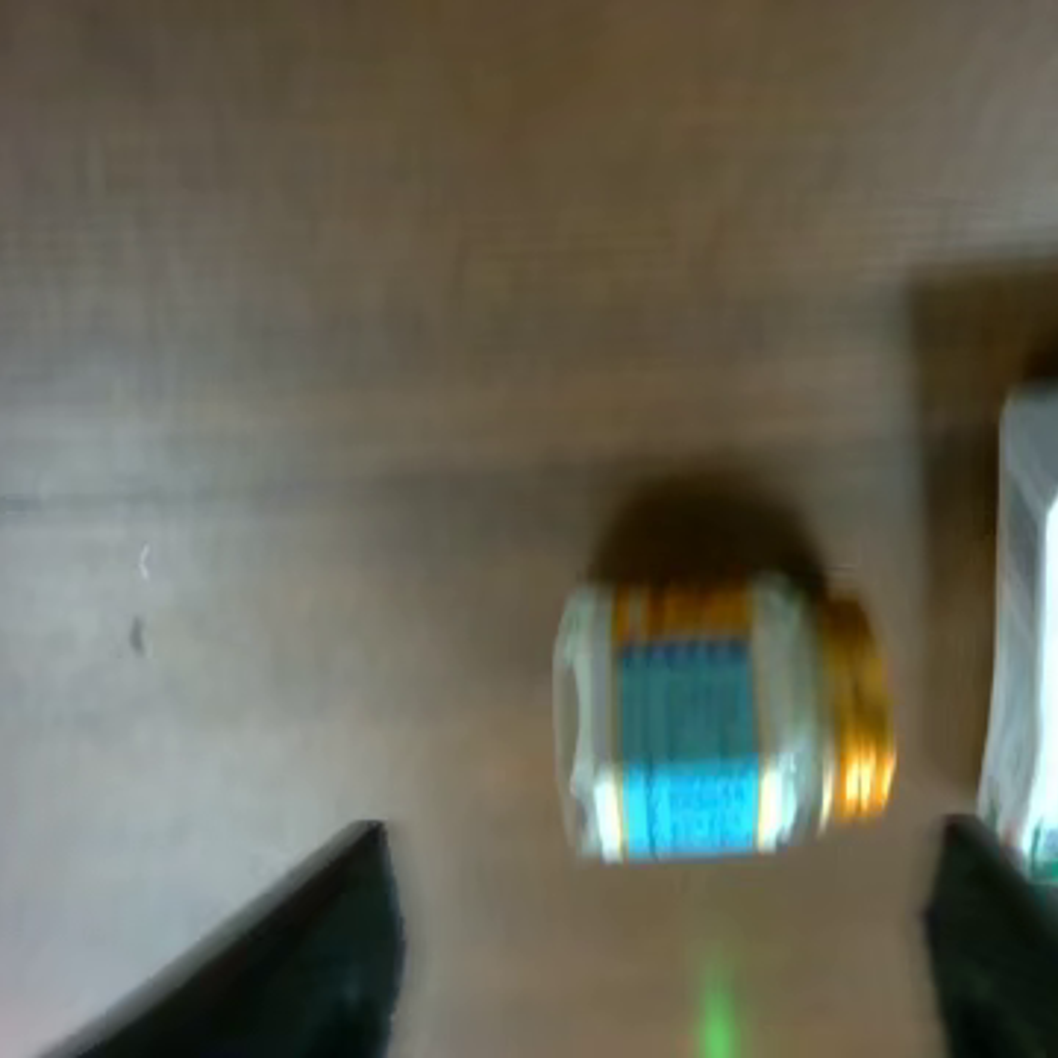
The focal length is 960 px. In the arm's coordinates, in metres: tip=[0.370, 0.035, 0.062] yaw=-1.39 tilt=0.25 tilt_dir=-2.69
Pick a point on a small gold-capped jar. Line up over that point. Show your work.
Small gold-capped jar: at (718, 677)
Spot straight below the gripper: (640, 446)
Offset right in the image ≈ 0.010 m
Offset up in the image ≈ -0.023 m
Image right, in the arm's axes = (cos(yaw), sin(yaw)) = (cos(-1.39), sin(-1.39)) = (0.180, -0.984)
Image up, in the arm's axes = (-sin(yaw), cos(yaw)) = (0.984, 0.180)
Move = offset right × image right + offset up × image up = 0.010 × (0.180, -0.984) + (-0.023) × (0.984, 0.180) = (-0.021, -0.014) m
New position = tip + move = (0.370, 0.035) + (-0.021, -0.014) = (0.349, 0.021) m
Distance to move = √((-0.021)² + (-0.014)²) = 0.025 m
Lined up to begin with (within 0.02 m)? 0.025 ≥ 0.02, so no
